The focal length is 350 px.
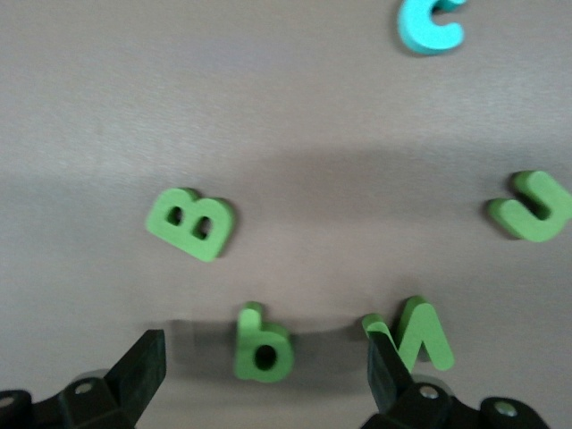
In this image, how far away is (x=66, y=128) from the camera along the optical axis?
0.143 meters

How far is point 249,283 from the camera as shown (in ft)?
0.492

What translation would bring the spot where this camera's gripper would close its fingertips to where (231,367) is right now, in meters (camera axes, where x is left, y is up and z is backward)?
(0.015, -0.005, 0.008)

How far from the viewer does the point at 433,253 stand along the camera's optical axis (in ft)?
0.476

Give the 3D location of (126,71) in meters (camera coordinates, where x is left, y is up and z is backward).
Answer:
(0.065, 0.059, -0.138)

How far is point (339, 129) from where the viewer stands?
0.455 feet

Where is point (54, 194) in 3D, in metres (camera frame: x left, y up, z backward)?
(0.100, 0.010, -0.147)

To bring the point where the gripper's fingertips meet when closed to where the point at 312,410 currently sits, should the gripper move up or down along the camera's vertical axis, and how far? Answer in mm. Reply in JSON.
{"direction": "down", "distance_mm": 26}

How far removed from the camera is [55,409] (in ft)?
0.335

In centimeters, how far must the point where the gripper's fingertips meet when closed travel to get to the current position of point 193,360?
3.4

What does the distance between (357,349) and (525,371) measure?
75mm

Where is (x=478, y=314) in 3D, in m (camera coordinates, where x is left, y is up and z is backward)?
(-0.082, -0.041, -0.148)

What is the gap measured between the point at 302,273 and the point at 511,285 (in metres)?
0.089

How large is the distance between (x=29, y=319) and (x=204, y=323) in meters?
0.081

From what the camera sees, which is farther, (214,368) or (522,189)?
(214,368)

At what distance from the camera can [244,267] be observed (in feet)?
0.489

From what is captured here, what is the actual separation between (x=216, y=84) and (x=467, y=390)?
0.561ft

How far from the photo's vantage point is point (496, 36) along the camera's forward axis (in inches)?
5.17

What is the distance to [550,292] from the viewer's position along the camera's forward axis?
0.479 feet

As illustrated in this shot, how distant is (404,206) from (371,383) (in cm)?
7.5

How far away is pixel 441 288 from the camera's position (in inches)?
5.80

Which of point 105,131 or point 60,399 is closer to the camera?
point 60,399

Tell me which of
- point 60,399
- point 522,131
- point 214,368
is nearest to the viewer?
point 60,399

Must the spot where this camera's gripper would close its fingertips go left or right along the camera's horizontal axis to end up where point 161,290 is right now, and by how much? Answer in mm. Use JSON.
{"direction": "left", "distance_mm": 46}

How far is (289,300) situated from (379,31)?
11.5cm

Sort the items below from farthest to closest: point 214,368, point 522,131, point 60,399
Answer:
point 214,368 → point 522,131 → point 60,399
